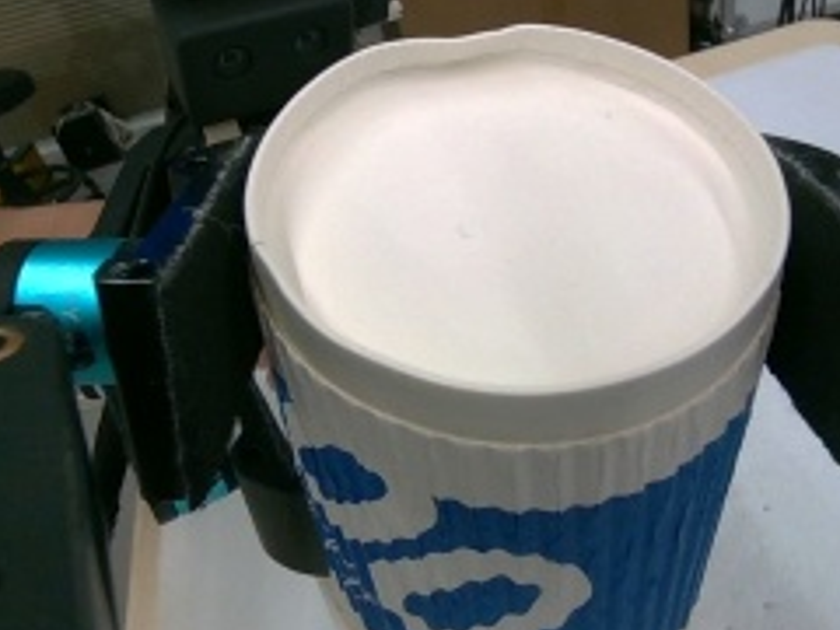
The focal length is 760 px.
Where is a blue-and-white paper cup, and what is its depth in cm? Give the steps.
Position in the image: (516, 194)
Edge pixels: (271, 337), (768, 337)
Size in the image = 768 - 271 = 497 px
Physical size ~ 5.5 cm
Depth = focal length * physical size / size in the image = 760 * 5.5 / 497 = 8.4 cm
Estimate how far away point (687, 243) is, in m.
0.09
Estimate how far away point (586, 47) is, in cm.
10.2
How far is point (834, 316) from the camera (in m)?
0.09
